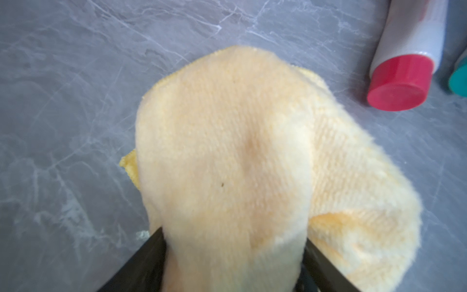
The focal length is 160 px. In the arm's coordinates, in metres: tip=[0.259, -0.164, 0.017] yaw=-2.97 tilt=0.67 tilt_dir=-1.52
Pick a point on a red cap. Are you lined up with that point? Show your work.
Red cap: at (401, 78)
Where the gripper would land if lowered straight down: (228, 231)
Error right in the image ≈ 0.100 m
Error up in the image ≈ 0.085 m
Image right, in the arm's axes = (cos(yaw), sin(yaw)) = (cos(-2.97), sin(-2.97)) = (-0.985, -0.171)
Image up, in the arm's axes = (-sin(yaw), cos(yaw)) = (0.171, -0.985)
Move = error right × image right + error up × image up = 0.100 × (-0.985, -0.171) + 0.085 × (0.171, -0.985) = (-0.084, -0.101) m
Target = tip + move = (0.259, -0.164) + (-0.084, -0.101) = (0.175, -0.265) m
Distance to move = √((-0.084)² + (-0.101)²) = 0.131 m
Lined up (within 0.02 m)? 0.131 ≥ 0.02, so no
